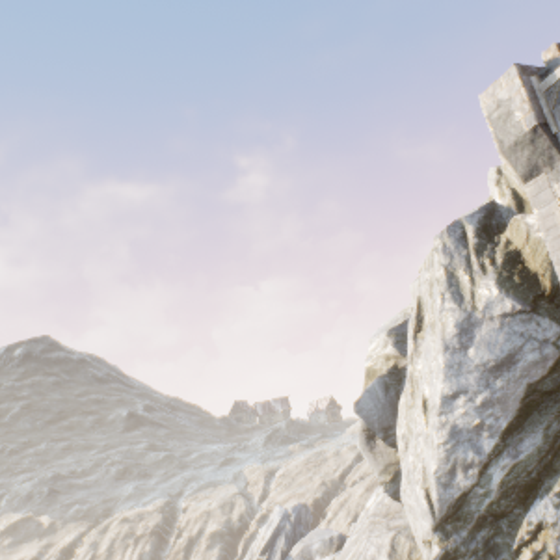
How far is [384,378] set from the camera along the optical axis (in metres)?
28.2

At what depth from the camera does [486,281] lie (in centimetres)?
1952

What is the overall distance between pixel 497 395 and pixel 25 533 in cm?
6168

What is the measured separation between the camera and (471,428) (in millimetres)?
19005

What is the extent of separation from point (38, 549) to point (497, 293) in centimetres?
5800

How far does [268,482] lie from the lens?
6584cm

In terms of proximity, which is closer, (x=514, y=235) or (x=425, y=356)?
(x=514, y=235)

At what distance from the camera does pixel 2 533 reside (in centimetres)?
6505

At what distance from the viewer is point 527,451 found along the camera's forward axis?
17979 millimetres

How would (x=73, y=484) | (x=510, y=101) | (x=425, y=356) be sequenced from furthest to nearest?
(x=73, y=484)
(x=425, y=356)
(x=510, y=101)

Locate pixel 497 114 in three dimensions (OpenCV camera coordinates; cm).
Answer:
(618, -471, 1651)

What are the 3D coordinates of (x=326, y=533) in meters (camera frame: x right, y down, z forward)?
(2.76, 14.60, 35.24)

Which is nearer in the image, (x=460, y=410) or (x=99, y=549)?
(x=460, y=410)

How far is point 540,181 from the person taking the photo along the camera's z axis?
15957 millimetres

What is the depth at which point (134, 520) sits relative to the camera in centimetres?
6090

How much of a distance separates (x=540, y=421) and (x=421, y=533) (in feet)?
20.6

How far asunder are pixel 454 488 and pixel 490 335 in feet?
16.4

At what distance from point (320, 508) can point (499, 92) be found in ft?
146

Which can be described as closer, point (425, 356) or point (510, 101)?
point (510, 101)

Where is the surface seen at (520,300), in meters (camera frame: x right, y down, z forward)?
(7.52, 0.60, 18.48)

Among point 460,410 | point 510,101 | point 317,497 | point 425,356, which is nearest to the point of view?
point 510,101

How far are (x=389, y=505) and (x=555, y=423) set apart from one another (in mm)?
14898

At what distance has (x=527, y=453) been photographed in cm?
1798
